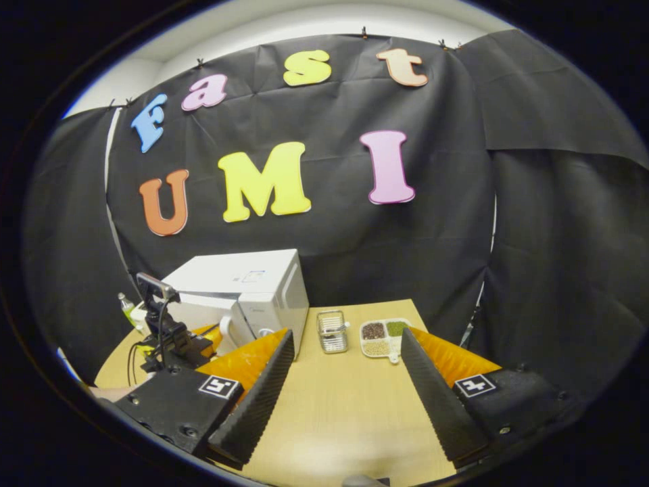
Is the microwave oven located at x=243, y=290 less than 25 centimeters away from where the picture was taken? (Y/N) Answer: N
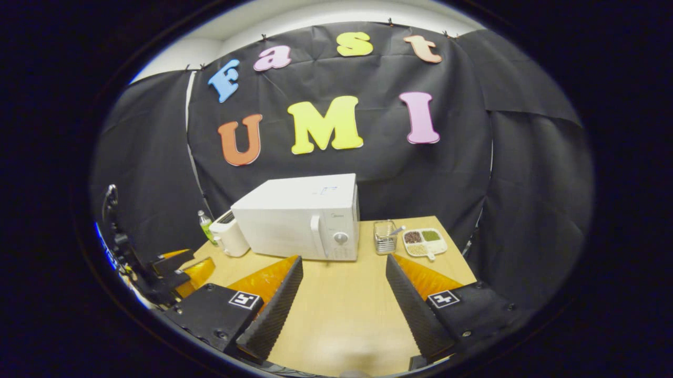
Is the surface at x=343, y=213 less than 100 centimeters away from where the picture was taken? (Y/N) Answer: Y
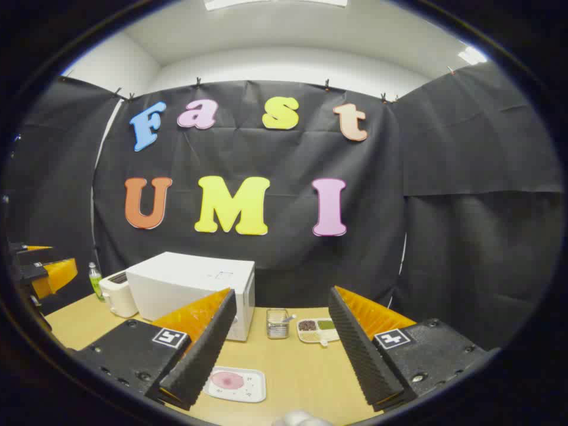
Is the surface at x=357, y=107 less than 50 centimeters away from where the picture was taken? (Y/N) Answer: N
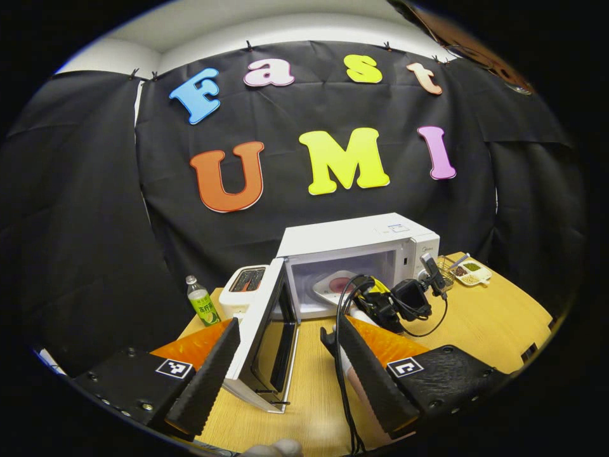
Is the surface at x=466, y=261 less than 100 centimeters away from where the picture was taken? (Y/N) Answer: Y
